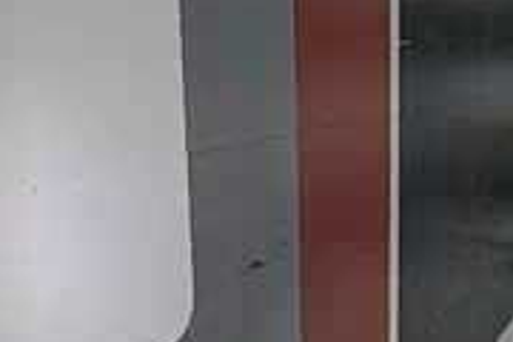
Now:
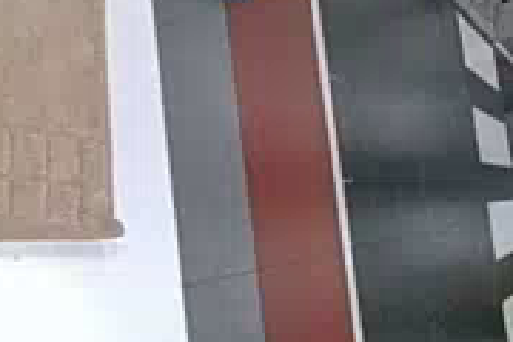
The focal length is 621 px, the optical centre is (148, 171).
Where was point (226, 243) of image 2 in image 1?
[268, 105]
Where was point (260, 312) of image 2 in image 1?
[297, 172]
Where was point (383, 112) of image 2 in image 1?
out of view
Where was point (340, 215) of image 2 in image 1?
[392, 77]
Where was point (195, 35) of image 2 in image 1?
out of view
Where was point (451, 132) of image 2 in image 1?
out of view
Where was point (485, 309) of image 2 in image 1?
out of view
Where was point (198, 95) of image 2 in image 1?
out of view
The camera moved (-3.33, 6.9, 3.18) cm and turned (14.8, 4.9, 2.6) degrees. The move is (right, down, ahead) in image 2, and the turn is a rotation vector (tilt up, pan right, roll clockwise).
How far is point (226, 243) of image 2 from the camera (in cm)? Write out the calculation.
Match in image 1: (268, 105)
Lens distortion: small
With the camera's turn undone = (268, 105) rotated by (-14.8, -4.9, -2.6) degrees = (214, 262)
Parallax in y = 262 - 243 = 19 px
Pixels from centre = 262 - 171 = 91 px
Depth = (focal length × move down - pixels from centre × move ahead) / parallax = (621 × 6.9 - 91 × 3.18) / 19 = (4284.9 - 289.38) / 19 = 3995.52 / 19 = 210.3 cm
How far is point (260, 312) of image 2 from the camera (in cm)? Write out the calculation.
Match in image 1: (297, 172)
Lens distortion: small
With the camera's turn undone = (297, 172) rotated by (-14.8, -4.9, -2.6) degrees = (249, 329)
Parallax in y = 329 - 312 = 17 px
Pixels from centre = 329 - 171 = 158 px
Depth = (focal length × move down - pixels from centre × move ahead) / parallax = (621 × 6.9 - 158 × 3.18) / 17 = (4284.9 - 502.44) / 17 = 3782.46 / 17 = 222.5 cm
